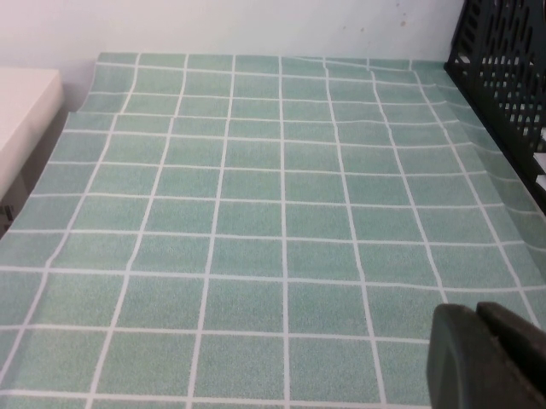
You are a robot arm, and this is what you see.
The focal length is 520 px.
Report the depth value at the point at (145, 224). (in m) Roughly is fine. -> 0.36 meters, roughly.
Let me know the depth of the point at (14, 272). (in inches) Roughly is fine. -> About 13 inches from the camera.
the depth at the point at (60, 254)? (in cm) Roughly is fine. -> 33 centimeters from the camera.
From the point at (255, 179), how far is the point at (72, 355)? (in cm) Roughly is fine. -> ~19 centimeters
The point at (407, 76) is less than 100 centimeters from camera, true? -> yes
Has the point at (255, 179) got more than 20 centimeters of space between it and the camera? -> yes
